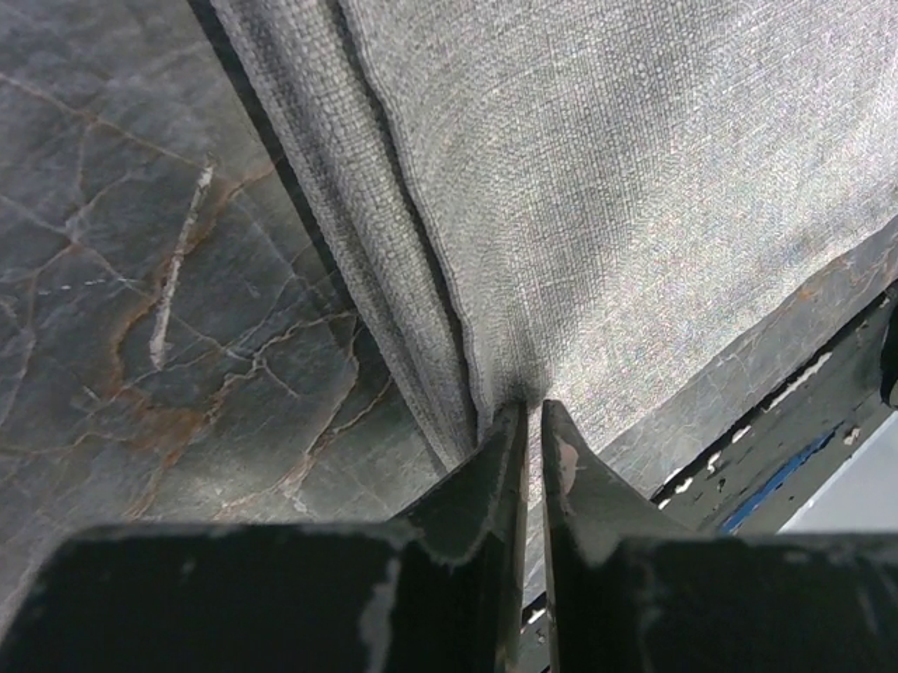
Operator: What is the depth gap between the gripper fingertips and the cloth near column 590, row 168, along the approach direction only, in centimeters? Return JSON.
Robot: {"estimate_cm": 3}
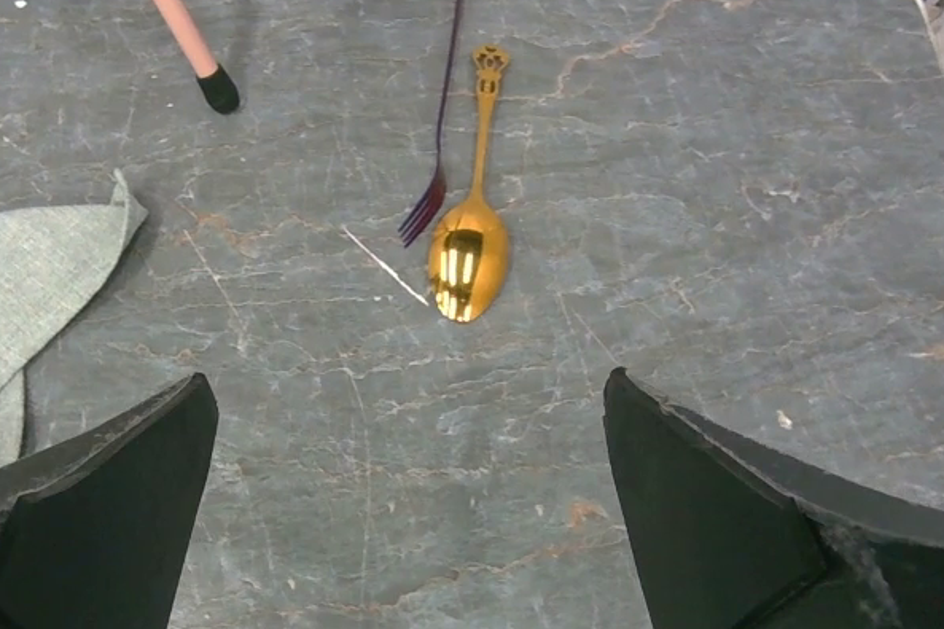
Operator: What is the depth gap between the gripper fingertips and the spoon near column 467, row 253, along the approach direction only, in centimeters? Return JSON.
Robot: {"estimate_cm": 18}
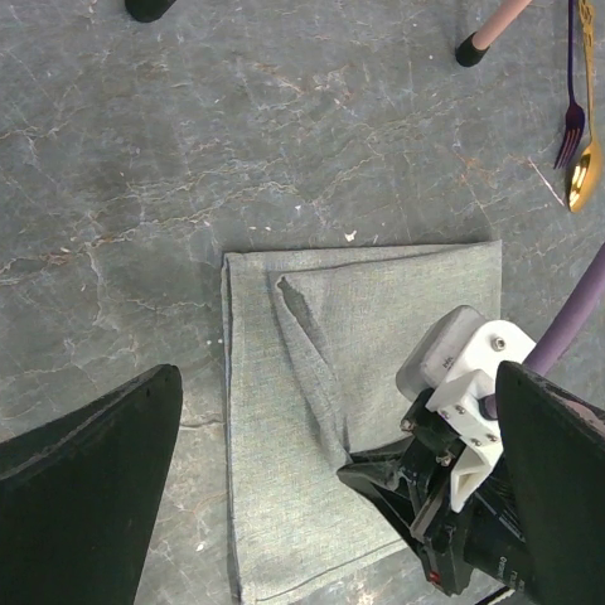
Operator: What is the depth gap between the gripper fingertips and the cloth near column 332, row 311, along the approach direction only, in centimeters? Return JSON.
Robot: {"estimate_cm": 16}
